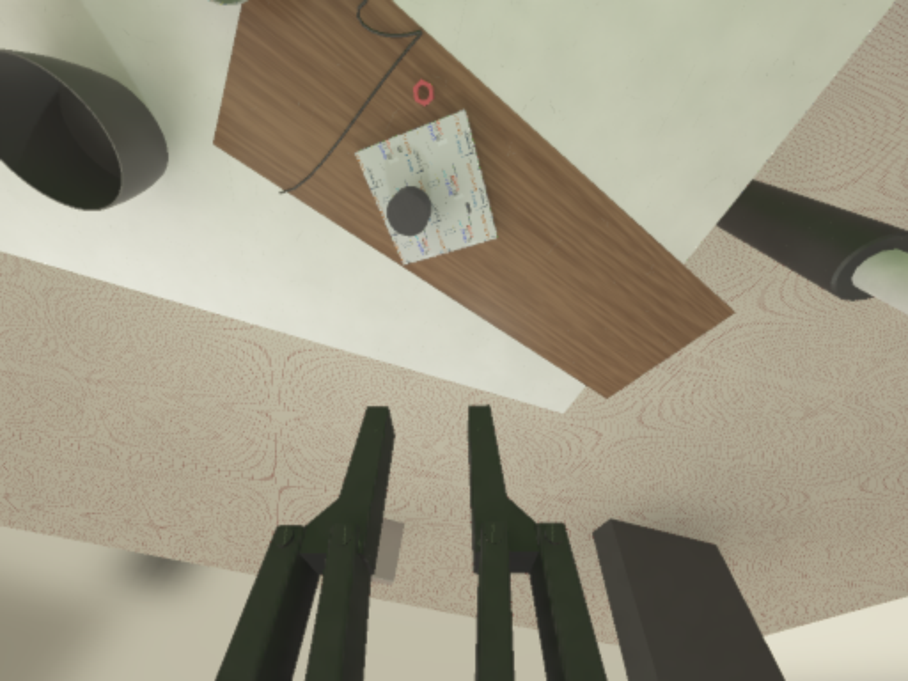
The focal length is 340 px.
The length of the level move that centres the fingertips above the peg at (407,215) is 0.068 meters.
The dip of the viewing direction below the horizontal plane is 53 deg.
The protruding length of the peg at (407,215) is 0.032 meters.
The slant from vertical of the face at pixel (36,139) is 9 deg.
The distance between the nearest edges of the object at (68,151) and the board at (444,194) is 0.221 meters.
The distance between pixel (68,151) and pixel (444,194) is 0.443 meters.
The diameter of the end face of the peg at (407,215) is 0.049 meters.
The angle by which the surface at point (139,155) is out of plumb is 6 deg.
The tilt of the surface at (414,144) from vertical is 90 deg.
